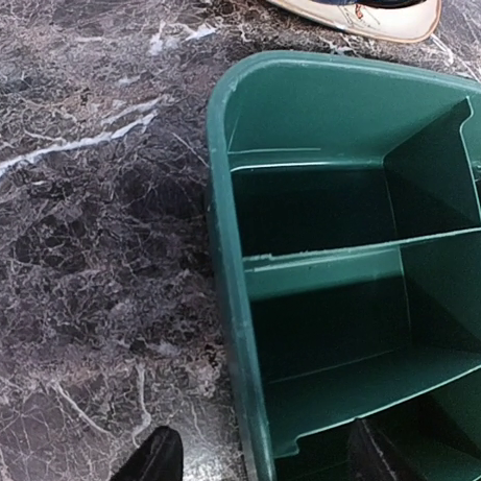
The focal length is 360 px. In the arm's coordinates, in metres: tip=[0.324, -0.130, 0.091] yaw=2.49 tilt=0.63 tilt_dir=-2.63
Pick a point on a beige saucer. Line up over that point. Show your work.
Beige saucer: at (408, 25)
Going straight down, the gripper lands at: (265, 438)
Gap right in the image ≈ 0.129 m
Gap up in the image ≈ 0.229 m
Image right, in the arm's axes = (cos(yaw), sin(yaw)) = (cos(2.49), sin(2.49)) = (-0.795, 0.606)
Image up, in the arm's axes = (-sin(yaw), cos(yaw)) = (-0.606, -0.795)
Move = gap right · image right + gap up · image up = 0.129 · (-0.795, 0.606) + 0.229 · (-0.606, -0.795) = (-0.241, -0.104) m
Goal = tip + move = (0.324, -0.130) + (-0.241, -0.104) = (0.083, -0.234) m
Length of the move = √((-0.241)² + (-0.104)²) = 0.262 m
Lined up to begin with (within 0.02 m)? 0.262 ≥ 0.02, so no
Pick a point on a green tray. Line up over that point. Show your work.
Green tray: at (371, 179)
Going straight down, the gripper lands at: (265, 438)
Gap right in the image ≈ 0.087 m
Gap up in the image ≈ 0.107 m
Image right, in the arm's axes = (cos(yaw), sin(yaw)) = (cos(2.49), sin(2.49)) = (-0.795, 0.606)
Image up, in the arm's axes = (-sin(yaw), cos(yaw)) = (-0.606, -0.795)
Move = gap right · image right + gap up · image up = 0.087 · (-0.795, 0.606) + 0.107 · (-0.606, -0.795) = (-0.134, -0.032) m
Goal = tip + move = (0.324, -0.130) + (-0.134, -0.032) = (0.190, -0.162) m
Length of the move = √((-0.134)² + (-0.032)²) = 0.138 m
Lined up to begin with (within 0.02 m)? 0.138 ≥ 0.02, so no
